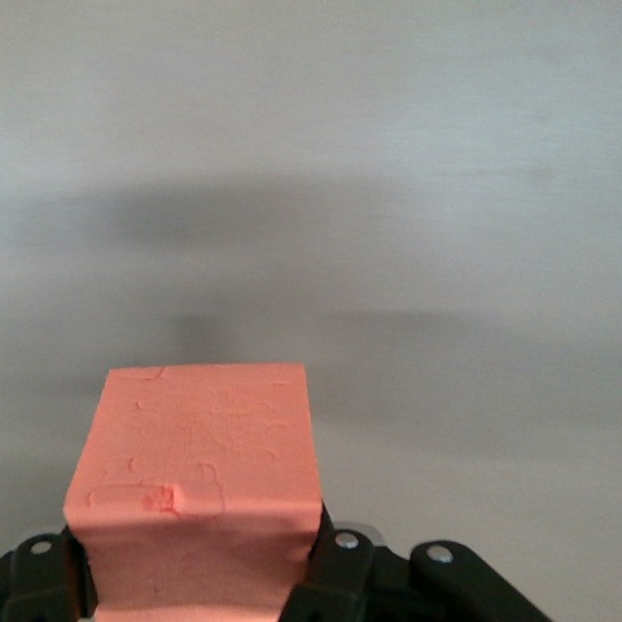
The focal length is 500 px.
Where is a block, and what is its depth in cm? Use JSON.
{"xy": [192, 504], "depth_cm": 12.0}
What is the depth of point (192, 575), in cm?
12.7
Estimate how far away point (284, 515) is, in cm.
11.9
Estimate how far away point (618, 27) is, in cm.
19.7
